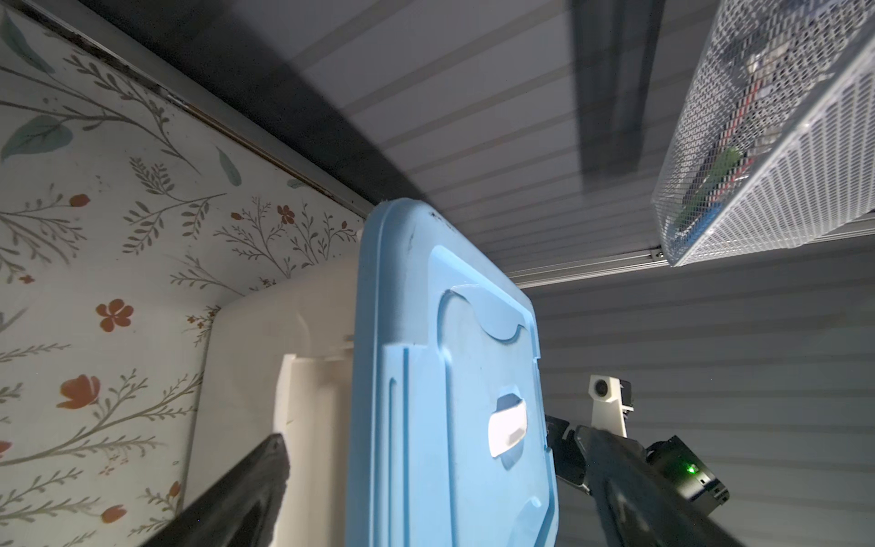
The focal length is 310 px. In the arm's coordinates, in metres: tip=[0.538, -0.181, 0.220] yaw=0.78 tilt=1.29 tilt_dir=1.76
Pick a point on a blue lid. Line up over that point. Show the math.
Blue lid: pixel (445, 358)
Spot straight below the gripper: (347, 450)
Error right in the image ≈ 0.053 m
Error up in the image ≈ 0.038 m
Image right, in the arm's axes = (cos(yaw), sin(yaw)) = (cos(0.78), sin(0.78)) = (0.711, 0.703)
Image up, in the arm's axes = (-sin(yaw), cos(yaw)) = (-0.703, 0.711)
Move = error right · image right + error up · image up = 0.053 · (0.711, 0.703) + 0.038 · (-0.703, 0.711) = (0.011, 0.064) m
Goal = tip + move = (0.538, -0.181) + (0.011, 0.064) = (0.549, -0.117) m
Length of the move = √(0.011² + 0.064²) = 0.065 m
Lined up before the move (within 0.02 m)? 0.065 ≥ 0.02, so no
